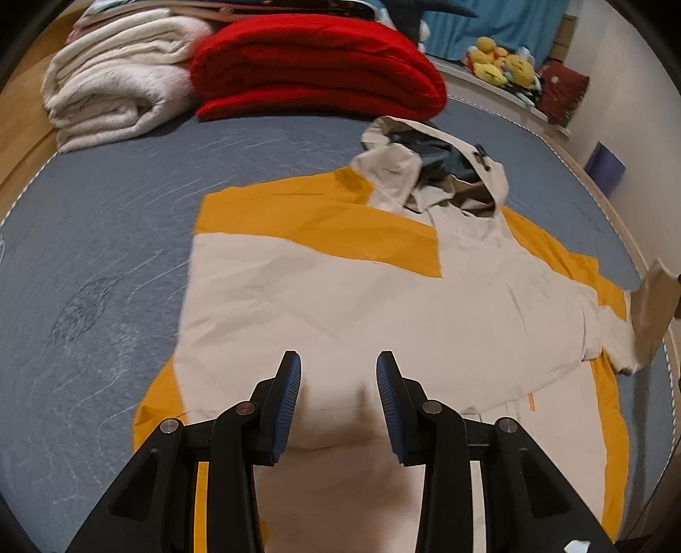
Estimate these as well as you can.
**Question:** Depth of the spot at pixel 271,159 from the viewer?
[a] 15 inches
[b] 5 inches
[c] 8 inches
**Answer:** a

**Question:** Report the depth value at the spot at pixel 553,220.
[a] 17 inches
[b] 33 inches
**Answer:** a

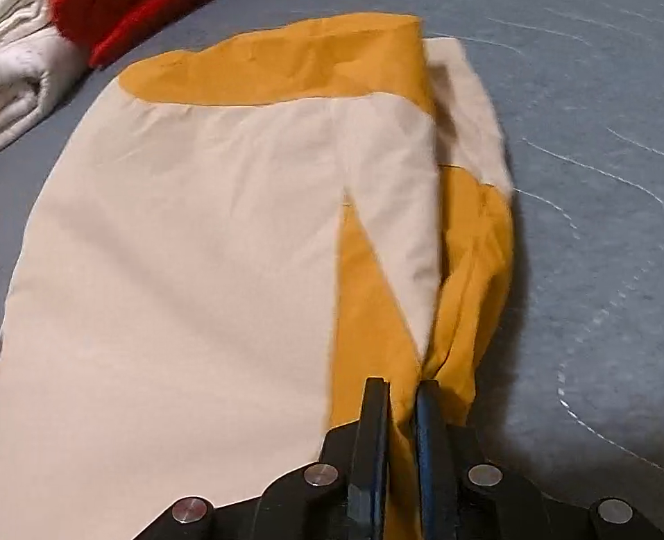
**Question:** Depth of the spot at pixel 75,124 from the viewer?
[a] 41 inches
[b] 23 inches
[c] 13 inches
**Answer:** b

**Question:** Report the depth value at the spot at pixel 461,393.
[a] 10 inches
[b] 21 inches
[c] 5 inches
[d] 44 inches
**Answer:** c

